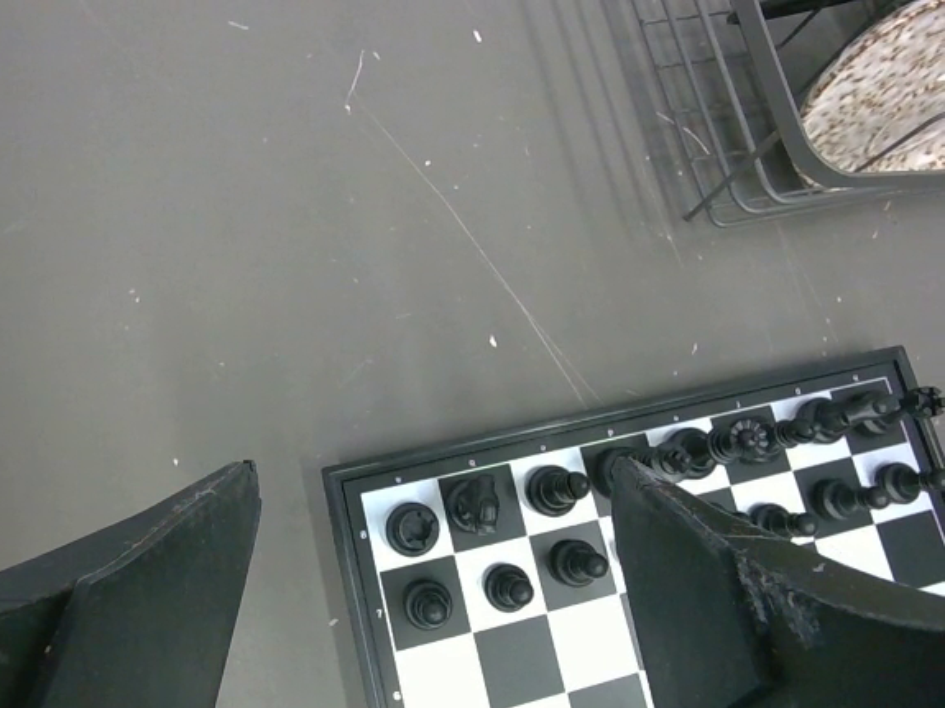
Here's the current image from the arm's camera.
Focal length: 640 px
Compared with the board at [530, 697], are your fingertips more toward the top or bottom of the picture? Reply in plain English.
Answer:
The fingertips are closer to the top edge than the board at [530, 697].
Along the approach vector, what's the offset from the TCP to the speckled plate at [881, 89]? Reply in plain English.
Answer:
22.4 centimetres ahead.
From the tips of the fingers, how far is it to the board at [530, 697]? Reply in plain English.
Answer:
Close to 18.2 centimetres.
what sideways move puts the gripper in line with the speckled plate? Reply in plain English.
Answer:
It comes to 21.1 centimetres right.
